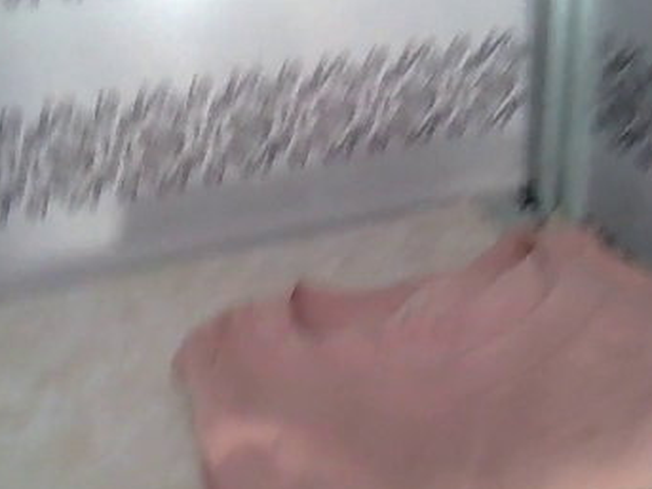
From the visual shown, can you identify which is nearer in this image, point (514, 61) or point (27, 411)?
point (27, 411)

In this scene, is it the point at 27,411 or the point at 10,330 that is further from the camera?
the point at 10,330

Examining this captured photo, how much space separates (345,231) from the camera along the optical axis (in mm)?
531

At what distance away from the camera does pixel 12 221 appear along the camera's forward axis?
19.91 inches

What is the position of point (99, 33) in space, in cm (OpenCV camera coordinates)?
(-13.7, -12.8, 46.6)

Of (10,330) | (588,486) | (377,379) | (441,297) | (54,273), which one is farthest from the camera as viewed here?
(54,273)

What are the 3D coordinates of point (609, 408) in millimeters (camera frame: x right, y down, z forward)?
(115, 67, 297)

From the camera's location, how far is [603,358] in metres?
0.32

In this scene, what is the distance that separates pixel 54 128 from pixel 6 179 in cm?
4.7

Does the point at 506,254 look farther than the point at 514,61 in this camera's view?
No

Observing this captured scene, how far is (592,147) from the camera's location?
0.54 m

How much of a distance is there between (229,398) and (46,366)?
14.6 centimetres

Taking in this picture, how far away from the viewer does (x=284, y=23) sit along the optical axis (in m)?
0.49

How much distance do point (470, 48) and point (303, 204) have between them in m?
0.16

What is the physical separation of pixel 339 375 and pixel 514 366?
7.8 cm

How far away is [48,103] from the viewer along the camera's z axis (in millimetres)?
477

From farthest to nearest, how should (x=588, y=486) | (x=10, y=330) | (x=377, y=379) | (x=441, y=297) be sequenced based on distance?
(x=10, y=330) → (x=441, y=297) → (x=377, y=379) → (x=588, y=486)

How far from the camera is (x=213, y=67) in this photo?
0.49m

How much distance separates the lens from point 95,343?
0.43m

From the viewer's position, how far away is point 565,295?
0.35 m

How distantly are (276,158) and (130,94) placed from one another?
10.7 centimetres

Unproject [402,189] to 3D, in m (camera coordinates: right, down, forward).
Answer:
(0.057, -0.040, 0.560)

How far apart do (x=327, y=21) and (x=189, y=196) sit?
0.495ft
